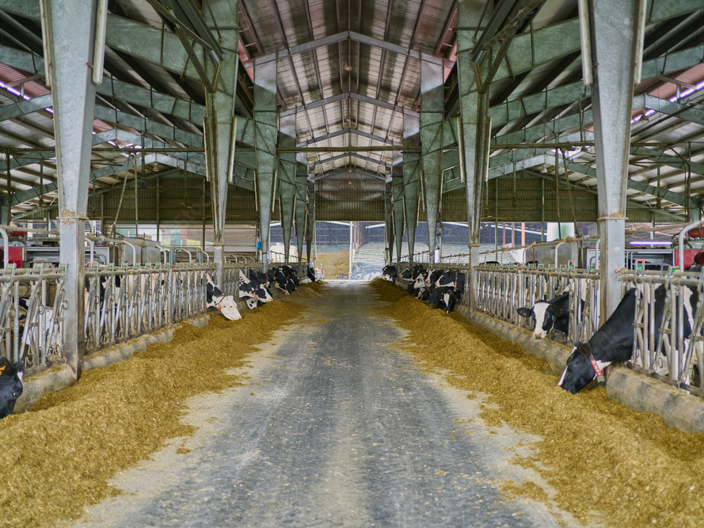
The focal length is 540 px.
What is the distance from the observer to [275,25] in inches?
730

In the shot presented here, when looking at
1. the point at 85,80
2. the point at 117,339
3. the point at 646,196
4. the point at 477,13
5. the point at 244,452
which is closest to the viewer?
the point at 244,452

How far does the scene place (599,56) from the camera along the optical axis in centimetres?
629

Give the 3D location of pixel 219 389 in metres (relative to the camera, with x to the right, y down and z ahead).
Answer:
(-1.58, 1.51, 6.43)

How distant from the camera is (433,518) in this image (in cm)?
325

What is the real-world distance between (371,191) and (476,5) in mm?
30947

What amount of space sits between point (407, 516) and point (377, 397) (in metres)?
2.84

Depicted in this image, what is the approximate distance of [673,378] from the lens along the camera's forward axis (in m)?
4.89

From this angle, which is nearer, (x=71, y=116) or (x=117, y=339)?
(x=71, y=116)

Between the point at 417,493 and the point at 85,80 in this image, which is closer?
the point at 417,493

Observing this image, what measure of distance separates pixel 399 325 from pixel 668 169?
2453 centimetres

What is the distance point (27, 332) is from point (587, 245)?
22.1 m

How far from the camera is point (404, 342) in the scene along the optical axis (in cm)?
1038

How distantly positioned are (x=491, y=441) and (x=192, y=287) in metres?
8.52

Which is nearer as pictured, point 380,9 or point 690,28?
point 690,28

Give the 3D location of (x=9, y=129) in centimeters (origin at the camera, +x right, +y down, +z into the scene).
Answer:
(-1394, -547, 2176)

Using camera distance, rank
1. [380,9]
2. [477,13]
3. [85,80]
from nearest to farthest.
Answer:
[85,80] < [477,13] < [380,9]

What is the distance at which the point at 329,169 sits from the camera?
44.1m

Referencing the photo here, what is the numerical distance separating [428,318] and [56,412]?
9.23 metres

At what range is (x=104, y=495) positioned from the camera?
349cm

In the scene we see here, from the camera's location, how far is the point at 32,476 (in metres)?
3.41

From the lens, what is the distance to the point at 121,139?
22.5 meters

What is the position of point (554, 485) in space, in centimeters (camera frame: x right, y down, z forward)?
(138, 151, 368)
